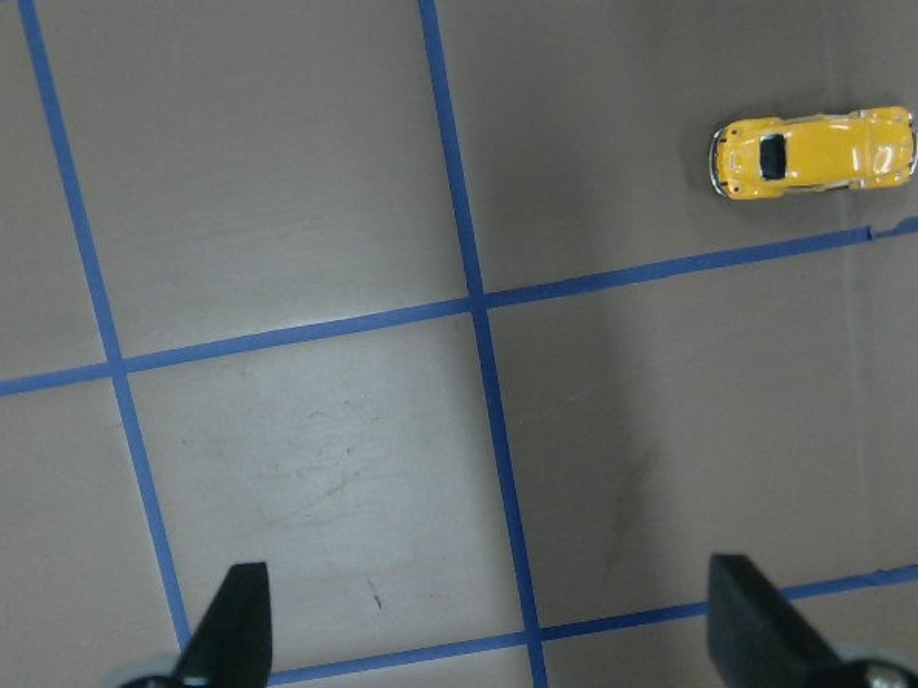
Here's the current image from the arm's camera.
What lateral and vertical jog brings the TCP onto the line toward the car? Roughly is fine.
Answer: 186 millimetres to the right, then 125 millimetres up
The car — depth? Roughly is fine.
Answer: 425 millimetres
